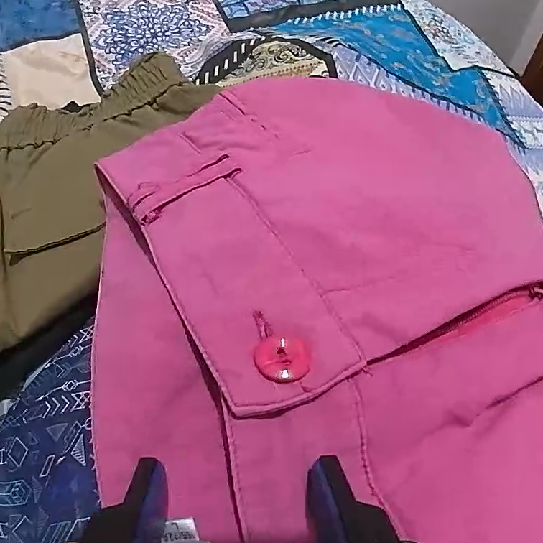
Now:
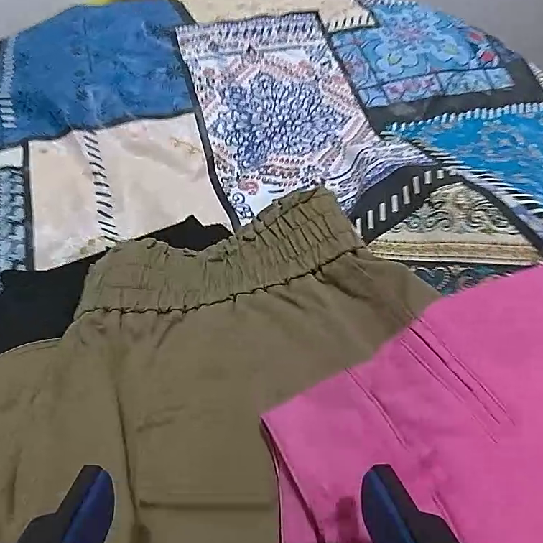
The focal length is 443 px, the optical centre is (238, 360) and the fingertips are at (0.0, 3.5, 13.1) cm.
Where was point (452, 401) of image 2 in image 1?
[249, 132]
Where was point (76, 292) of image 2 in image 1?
out of view
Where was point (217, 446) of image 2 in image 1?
[67, 209]
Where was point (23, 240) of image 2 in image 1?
out of view
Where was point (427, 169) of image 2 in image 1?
[256, 39]
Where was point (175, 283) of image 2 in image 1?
[49, 127]
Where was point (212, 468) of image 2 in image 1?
[62, 222]
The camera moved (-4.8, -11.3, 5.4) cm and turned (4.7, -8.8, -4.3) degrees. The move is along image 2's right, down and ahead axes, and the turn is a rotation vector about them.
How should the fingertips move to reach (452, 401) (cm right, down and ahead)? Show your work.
Same point in image 1: (249, 132)
Lens distortion: too large to triangulate
Estimated depth ≈ 15.3 cm
Right of the camera ≈ 8.1 cm
Down from the camera ≈ 1.5 cm
Offset = (right, down, depth) - fingertips = (8.1, 1.5, 15.3) - (0.0, 3.5, 13.1) = (8.1, -2.0, 2.2) cm
Is that point where the fingertips would close? no
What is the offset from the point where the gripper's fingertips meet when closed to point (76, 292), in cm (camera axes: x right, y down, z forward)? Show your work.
Same point in image 1: out of view, so can't triangulate
Estimated depth ≈ 27.9 cm
Right of the camera ≈ -10.8 cm
Down from the camera ≈ -4.5 cm
Offset = (right, down, depth) - fingertips = (-10.8, -4.5, 27.9) - (0.0, 3.5, 13.1) = (-10.8, -8.0, 14.8) cm
Is that point where the fingertips would close? no
